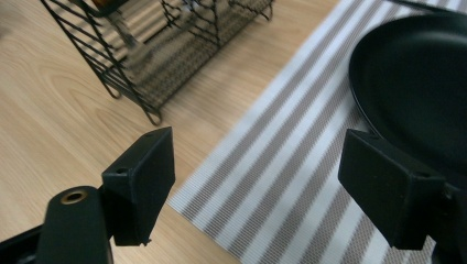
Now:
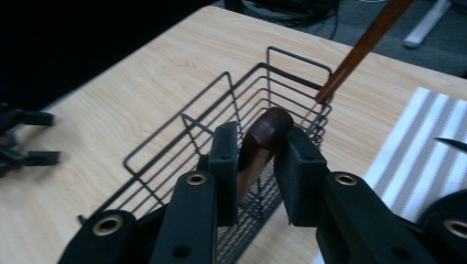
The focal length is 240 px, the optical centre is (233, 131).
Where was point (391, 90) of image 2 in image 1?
out of view
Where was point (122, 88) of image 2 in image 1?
out of view
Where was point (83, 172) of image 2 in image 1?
[27, 41]
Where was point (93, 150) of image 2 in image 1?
[38, 24]
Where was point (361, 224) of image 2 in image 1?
on the gripper
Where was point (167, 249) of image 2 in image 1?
on the gripper
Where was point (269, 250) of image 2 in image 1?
[227, 82]
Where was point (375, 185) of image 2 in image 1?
[327, 32]
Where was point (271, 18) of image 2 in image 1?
out of view
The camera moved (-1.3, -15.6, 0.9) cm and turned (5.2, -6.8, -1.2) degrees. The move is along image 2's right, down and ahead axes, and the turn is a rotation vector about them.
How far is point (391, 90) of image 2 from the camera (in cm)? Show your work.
Same point in image 1: out of view, so can't triangulate
Depth ≈ 35.9 cm
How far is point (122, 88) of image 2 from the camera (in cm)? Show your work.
Same point in image 1: out of view, so can't triangulate
Depth ≈ 45.8 cm
